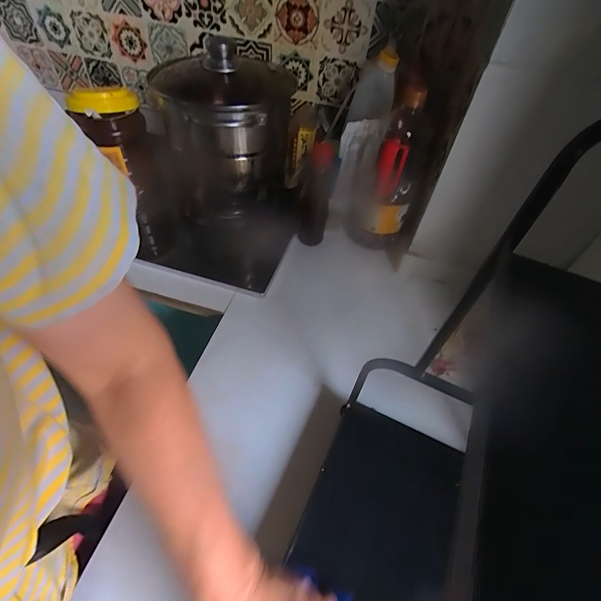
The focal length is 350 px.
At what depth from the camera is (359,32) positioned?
27.82 inches

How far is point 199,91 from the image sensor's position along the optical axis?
1.895 ft

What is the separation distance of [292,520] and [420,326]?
380 mm

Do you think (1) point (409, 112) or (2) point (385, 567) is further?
(1) point (409, 112)

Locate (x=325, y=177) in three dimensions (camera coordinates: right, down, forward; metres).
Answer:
(0.051, -0.252, 0.722)

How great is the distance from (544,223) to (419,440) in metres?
0.35

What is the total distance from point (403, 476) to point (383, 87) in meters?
0.64

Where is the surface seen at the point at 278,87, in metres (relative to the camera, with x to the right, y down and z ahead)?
(-0.038, -0.375, 0.621)

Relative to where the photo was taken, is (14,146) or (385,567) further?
(385,567)

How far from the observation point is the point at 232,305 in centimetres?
63.0

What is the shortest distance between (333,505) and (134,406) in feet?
1.02

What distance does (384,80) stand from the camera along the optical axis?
0.64 meters

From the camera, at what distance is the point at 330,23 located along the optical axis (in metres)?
0.70

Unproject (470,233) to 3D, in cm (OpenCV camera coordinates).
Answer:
(41.2, -16.2, 85.4)

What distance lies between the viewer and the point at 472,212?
32.55 inches

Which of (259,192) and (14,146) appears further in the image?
(259,192)

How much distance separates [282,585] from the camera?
0.28 meters

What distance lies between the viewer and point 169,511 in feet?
0.86

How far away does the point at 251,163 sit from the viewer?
0.62 meters

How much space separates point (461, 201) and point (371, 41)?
1.315ft

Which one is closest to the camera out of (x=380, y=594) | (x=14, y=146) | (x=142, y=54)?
(x=14, y=146)

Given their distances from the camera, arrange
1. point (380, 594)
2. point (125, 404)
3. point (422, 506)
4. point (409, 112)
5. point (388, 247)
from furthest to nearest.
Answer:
point (388, 247), point (409, 112), point (422, 506), point (380, 594), point (125, 404)

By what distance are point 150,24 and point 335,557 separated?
106.0 cm
